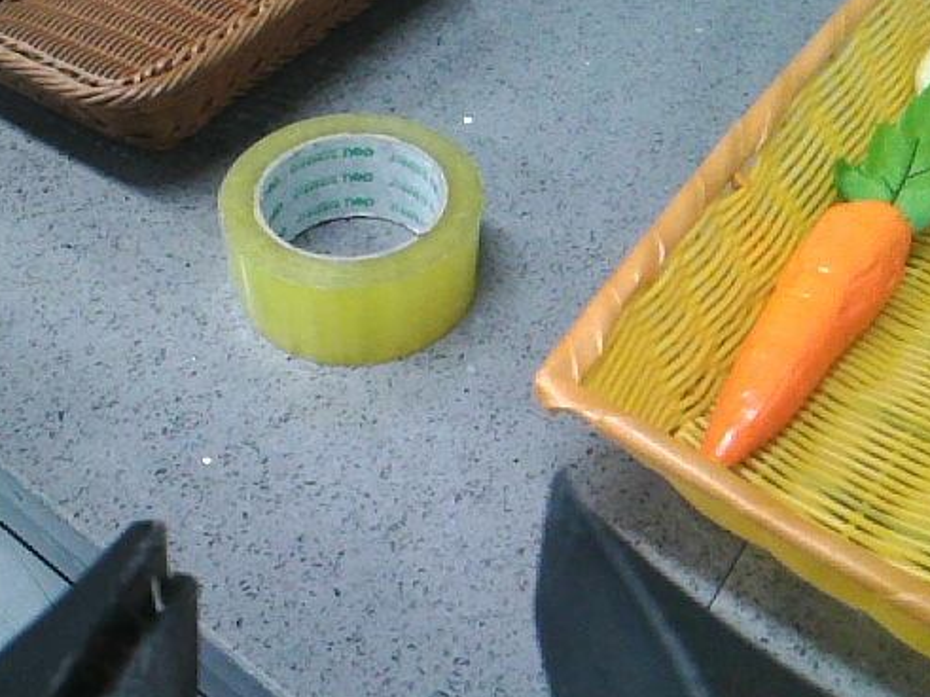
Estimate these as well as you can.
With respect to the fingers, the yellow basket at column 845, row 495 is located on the right.
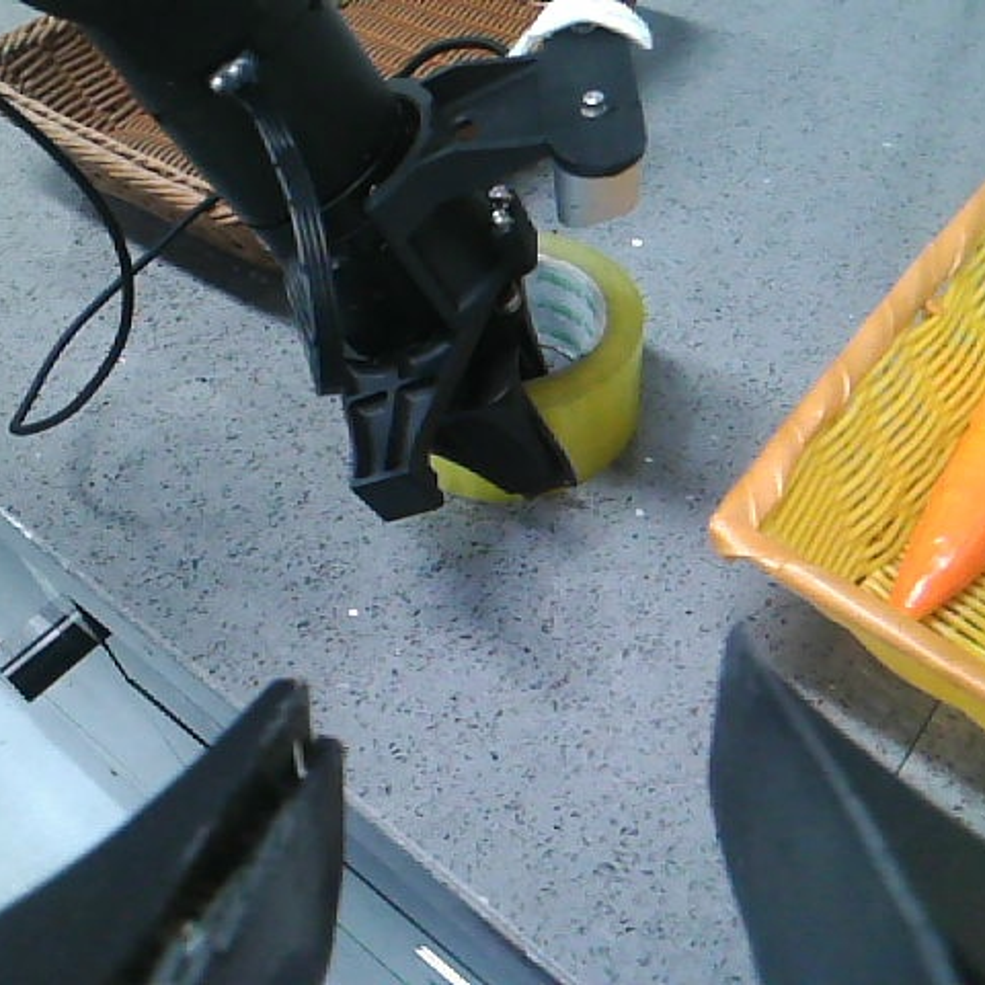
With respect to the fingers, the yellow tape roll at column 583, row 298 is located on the right.
